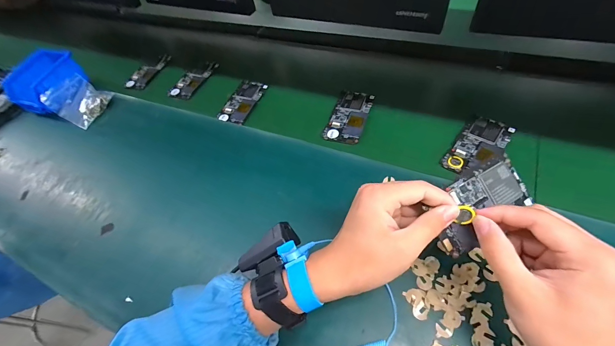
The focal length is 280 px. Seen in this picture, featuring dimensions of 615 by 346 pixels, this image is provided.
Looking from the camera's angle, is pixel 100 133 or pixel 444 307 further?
pixel 100 133

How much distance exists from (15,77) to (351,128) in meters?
0.72

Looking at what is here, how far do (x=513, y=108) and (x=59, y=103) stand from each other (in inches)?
40.18

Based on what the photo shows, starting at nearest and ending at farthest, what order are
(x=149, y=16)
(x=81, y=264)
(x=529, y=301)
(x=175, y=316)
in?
(x=529, y=301), (x=175, y=316), (x=81, y=264), (x=149, y=16)

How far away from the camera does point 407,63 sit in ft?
2.27

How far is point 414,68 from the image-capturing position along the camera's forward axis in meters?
0.69

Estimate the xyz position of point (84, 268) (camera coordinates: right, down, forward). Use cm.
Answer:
(-33.0, 14.1, 41.8)

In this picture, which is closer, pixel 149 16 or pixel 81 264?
pixel 81 264

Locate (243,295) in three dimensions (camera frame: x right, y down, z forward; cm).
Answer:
(-6.2, 12.0, 27.3)

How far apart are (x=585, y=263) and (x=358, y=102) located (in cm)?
39.6

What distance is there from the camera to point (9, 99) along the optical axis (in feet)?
2.12

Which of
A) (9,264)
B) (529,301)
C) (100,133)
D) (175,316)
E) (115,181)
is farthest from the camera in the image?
(9,264)

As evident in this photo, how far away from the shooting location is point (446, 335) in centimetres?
29.4

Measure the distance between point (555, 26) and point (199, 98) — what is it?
64.9cm

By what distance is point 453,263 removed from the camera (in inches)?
13.04

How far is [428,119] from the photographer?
484mm

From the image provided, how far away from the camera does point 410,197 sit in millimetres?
248

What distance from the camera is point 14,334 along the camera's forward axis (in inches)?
40.64

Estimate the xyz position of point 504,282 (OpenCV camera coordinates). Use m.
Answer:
(0.158, 0.087, 0.218)

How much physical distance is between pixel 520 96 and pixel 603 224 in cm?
37.3

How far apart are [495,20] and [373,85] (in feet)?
1.00

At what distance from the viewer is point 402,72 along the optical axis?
0.70 m

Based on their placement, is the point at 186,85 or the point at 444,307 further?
the point at 186,85
